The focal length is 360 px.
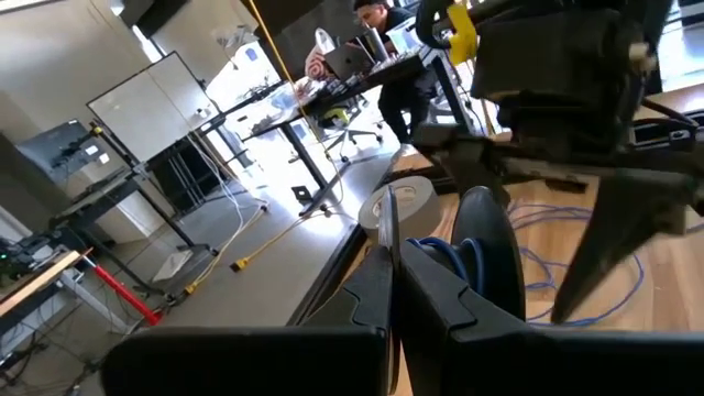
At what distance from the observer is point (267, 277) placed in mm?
2435

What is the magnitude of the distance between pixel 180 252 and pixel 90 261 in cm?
78.2

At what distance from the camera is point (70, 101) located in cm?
383.7

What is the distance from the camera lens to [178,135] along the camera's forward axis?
397.0 centimetres

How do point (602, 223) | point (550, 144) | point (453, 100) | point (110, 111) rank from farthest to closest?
1. point (110, 111)
2. point (453, 100)
3. point (550, 144)
4. point (602, 223)

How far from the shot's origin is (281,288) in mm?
2229

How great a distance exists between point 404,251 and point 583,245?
0.411 feet

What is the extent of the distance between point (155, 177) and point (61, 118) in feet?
3.578

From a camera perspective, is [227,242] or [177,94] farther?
[177,94]

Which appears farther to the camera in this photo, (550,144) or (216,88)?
(216,88)

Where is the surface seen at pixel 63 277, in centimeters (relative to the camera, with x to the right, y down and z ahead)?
(-220.2, 57.3, 265.5)

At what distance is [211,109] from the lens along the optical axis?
4150 mm

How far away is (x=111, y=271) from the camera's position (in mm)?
3234

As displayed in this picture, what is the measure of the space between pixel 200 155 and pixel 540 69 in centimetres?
468.7

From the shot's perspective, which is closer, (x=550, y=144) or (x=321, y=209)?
(x=550, y=144)

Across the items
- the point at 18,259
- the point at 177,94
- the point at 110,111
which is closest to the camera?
the point at 18,259

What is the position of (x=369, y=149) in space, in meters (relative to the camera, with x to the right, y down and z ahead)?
(0.144, -0.548, 3.708)

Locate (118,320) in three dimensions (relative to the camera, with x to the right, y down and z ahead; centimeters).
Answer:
(-184.1, 92.4, 273.8)

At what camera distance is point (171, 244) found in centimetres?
380.5

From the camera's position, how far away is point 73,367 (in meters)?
2.587

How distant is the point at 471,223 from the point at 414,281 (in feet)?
0.230

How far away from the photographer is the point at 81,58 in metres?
3.890

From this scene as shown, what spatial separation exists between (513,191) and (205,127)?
428.5 cm
